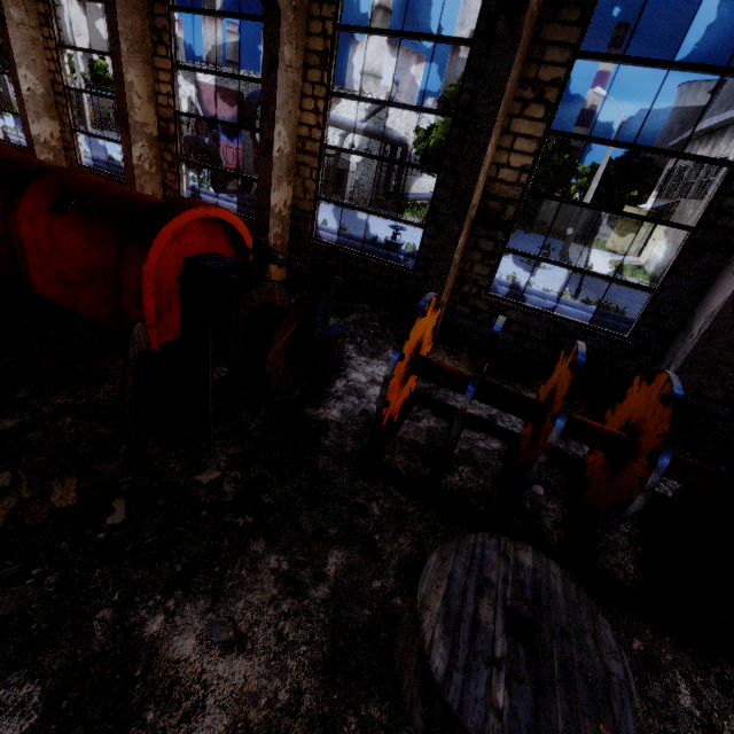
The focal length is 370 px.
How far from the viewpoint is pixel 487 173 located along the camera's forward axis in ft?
23.0

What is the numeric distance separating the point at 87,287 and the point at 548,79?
27.7 ft

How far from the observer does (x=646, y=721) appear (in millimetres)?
3016

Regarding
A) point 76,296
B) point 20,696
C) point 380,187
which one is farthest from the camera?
point 380,187

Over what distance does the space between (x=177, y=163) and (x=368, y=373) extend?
8.41 meters

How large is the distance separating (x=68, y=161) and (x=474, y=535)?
16017 millimetres

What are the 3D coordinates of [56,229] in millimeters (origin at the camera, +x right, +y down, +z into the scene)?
(-5052, -2232, 5977)

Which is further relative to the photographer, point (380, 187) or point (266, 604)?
point (380, 187)

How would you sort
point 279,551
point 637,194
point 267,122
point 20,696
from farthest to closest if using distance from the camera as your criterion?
1. point 637,194
2. point 267,122
3. point 279,551
4. point 20,696

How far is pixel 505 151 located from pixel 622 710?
7.64m

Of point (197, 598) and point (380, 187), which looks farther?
point (380, 187)

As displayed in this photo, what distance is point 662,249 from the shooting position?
26953 millimetres

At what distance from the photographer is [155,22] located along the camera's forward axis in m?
8.77

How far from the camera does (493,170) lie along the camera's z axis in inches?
274

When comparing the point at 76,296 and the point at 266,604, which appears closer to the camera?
the point at 266,604

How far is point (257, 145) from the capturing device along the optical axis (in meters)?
24.2

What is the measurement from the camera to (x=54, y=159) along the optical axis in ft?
38.5

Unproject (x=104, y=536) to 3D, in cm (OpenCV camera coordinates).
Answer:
(-246, 159, 344)

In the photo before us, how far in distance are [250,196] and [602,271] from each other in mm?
23541

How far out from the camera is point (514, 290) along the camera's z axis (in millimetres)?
10812

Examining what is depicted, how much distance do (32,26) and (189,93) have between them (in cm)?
3162

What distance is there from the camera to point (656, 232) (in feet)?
98.6

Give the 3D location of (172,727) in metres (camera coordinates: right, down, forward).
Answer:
(-1.31, 2.43, 2.47)
